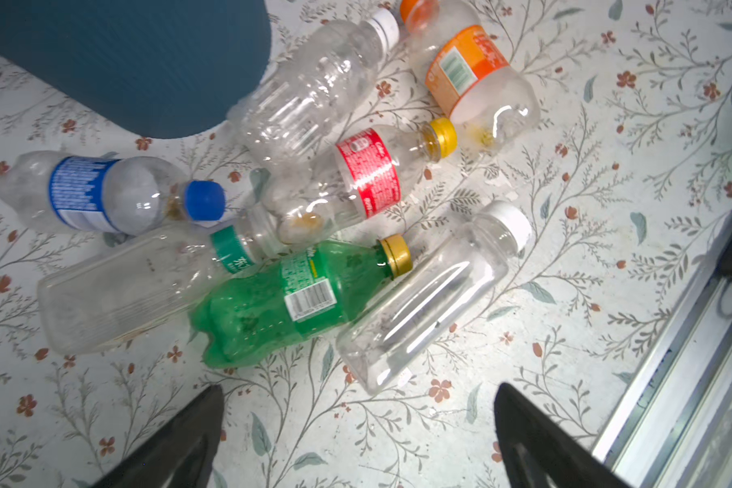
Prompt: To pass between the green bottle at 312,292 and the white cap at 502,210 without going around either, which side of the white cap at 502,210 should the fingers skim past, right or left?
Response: Left.

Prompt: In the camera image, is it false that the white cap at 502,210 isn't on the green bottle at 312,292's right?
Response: Yes.

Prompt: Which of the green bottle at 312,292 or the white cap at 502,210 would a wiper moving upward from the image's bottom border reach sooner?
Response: The green bottle.

